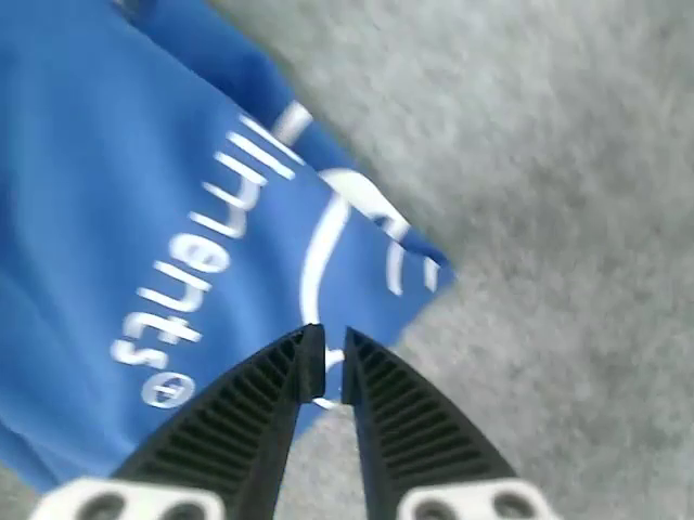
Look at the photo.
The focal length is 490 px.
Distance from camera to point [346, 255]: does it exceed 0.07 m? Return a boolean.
true

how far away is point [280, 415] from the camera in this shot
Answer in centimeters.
10 cm

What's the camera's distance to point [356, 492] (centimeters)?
20 cm

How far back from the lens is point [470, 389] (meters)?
0.19 m

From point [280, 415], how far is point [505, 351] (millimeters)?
113 mm

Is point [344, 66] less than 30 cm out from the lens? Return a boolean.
true

